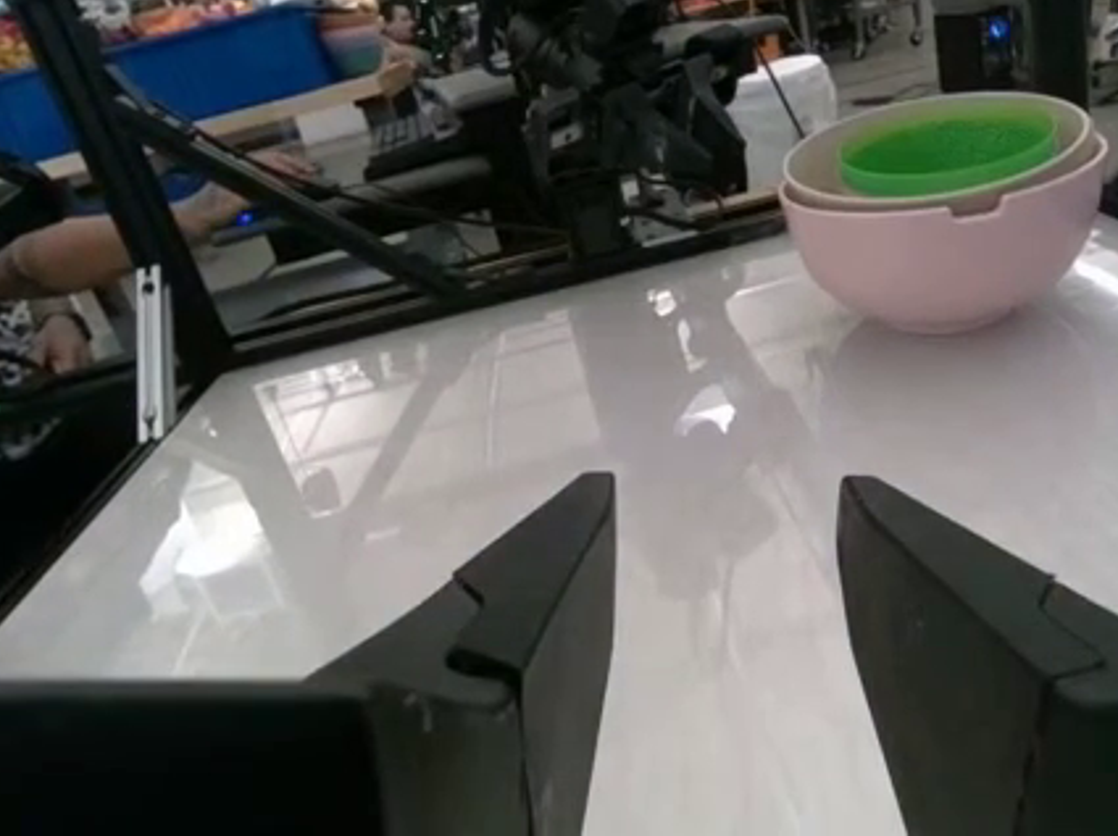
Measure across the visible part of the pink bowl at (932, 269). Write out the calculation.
Physical span ≈ 15.7 cm
Opposite edges: (808, 268), (1092, 225)
Span in the image = √((1092 - 808)² + (268 - 225)²) = 287 px
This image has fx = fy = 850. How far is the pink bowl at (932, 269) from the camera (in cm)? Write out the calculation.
Distance = focal length · physical span / span in the image = 850 · 15.7 / 287 = 46.5 cm
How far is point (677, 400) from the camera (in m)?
0.532
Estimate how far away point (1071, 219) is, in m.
0.460
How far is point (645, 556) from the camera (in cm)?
39.9
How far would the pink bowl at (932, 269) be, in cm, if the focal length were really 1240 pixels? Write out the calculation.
Distance = focal length · physical span / span in the image = 1240 · 15.7 / 287 = 67.8 cm
